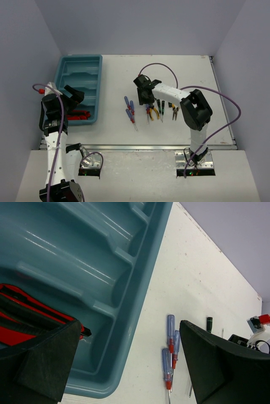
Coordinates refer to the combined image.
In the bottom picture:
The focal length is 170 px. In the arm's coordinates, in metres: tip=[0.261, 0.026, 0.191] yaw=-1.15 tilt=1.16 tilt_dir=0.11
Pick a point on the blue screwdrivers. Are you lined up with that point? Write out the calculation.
Blue screwdrivers: pixel (171, 345)
Going straight down, the gripper lands at: (72, 328)
Gap right in the image ≈ 0.252 m
Gap up in the image ≈ -0.039 m
Image right, in the arm's axes = (cos(yaw), sin(yaw)) = (cos(-1.15), sin(-1.15)) = (0.408, -0.913)
Image up, in the arm's axes = (-sin(yaw), cos(yaw)) = (0.913, 0.408)
Move = gap right * image right + gap up * image up = 0.252 * (0.408, -0.913) + (-0.039) * (0.913, 0.408) = (0.067, -0.246) m
Target = tip + move = (0.261, 0.026) + (0.067, -0.246) = (0.328, -0.220) m
Distance to move = sqrt(0.067^2 + (-0.246)^2) = 0.255 m
Lined up (within 0.02 m)? 0.255 >= 0.02, so no
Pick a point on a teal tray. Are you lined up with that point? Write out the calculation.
Teal tray: pixel (84, 265)
Going straight down, the gripper lands at: (72, 328)
Gap right in the image ≈ 0.012 m
Gap up in the image ≈ 0.125 m
Image right, in the arm's axes = (cos(yaw), sin(yaw)) = (cos(-1.15), sin(-1.15)) = (0.408, -0.913)
Image up, in the arm's axes = (-sin(yaw), cos(yaw)) = (0.913, 0.408)
Move = gap right * image right + gap up * image up = 0.012 * (0.408, -0.913) + 0.125 * (0.913, 0.408) = (0.119, 0.040) m
Target = tip + move = (0.261, 0.026) + (0.119, 0.040) = (0.380, 0.066) m
Distance to move = sqrt(0.119^2 + 0.040^2) = 0.126 m
Lined up (within 0.02 m)? 0.126 >= 0.02, so no
